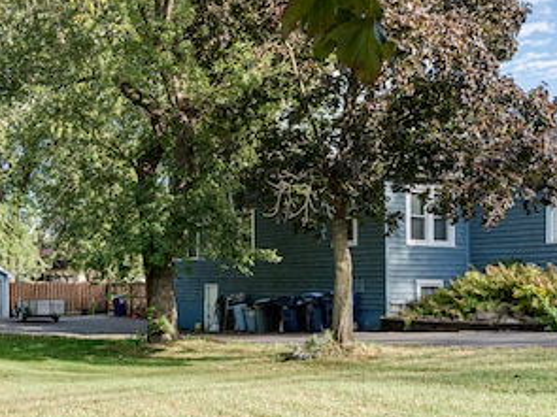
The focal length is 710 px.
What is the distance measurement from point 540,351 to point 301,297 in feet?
27.9

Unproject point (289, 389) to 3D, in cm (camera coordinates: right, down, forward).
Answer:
(13, 223, 873)

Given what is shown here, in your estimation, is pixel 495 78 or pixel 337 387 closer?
pixel 337 387

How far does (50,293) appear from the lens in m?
38.3

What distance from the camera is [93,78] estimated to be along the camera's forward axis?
15.2 meters

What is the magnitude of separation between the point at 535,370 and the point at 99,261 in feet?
27.9

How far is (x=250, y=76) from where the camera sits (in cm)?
1273

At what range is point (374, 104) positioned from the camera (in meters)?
11.5

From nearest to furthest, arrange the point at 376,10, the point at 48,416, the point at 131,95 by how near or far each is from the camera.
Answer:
1. the point at 376,10
2. the point at 48,416
3. the point at 131,95

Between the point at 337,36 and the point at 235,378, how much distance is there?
8.62 m

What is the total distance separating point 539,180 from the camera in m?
12.6

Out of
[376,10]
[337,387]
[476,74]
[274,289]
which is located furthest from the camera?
[274,289]

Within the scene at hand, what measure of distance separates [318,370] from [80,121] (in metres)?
7.97

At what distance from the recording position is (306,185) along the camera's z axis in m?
12.6

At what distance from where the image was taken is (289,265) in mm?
21865

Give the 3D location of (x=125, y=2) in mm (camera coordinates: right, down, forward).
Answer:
(-3121, -4168, 14520)

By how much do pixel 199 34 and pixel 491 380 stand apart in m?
7.58

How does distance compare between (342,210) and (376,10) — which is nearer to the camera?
(376,10)

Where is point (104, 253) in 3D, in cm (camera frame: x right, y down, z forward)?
(-363, 94, 1454)

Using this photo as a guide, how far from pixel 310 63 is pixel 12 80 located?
7.90 meters

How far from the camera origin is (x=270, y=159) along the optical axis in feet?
41.4

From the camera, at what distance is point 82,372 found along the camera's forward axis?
12.3 metres

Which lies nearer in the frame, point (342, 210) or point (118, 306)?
point (342, 210)
